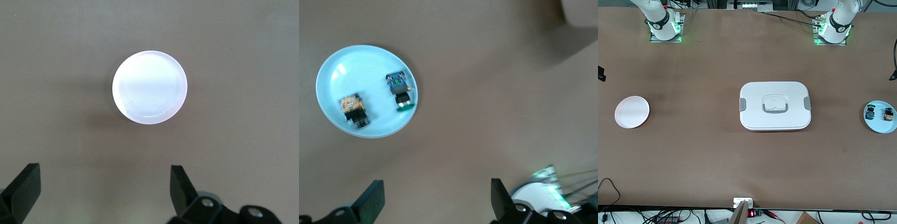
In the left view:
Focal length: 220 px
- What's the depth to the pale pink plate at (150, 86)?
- 561 millimeters
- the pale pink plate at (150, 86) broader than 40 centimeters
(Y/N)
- N
